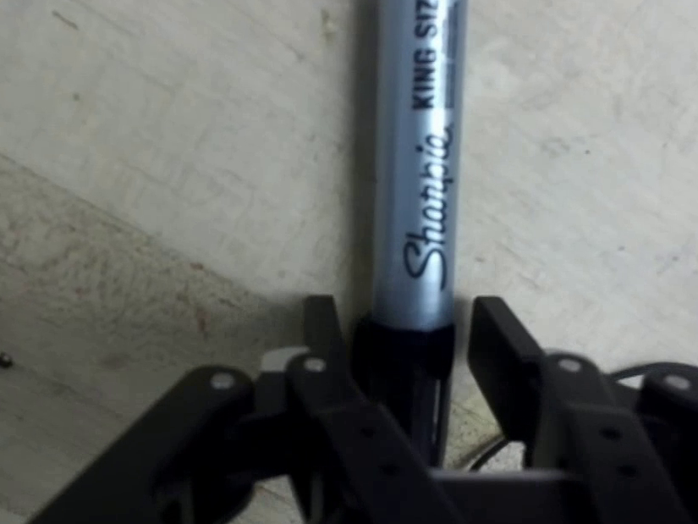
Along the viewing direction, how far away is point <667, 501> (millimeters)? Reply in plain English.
Seen from the camera, point <667, 501> lies at a depth of 85 millimeters.
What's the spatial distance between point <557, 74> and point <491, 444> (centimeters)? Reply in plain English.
The distance of point <557, 74> from point <491, 444> is about 11 centimeters.
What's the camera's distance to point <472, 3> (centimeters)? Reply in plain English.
From the viewpoint of this photo, point <472, 3> is 16 centimeters away.
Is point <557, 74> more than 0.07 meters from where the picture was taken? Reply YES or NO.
YES
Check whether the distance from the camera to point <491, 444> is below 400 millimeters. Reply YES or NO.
YES
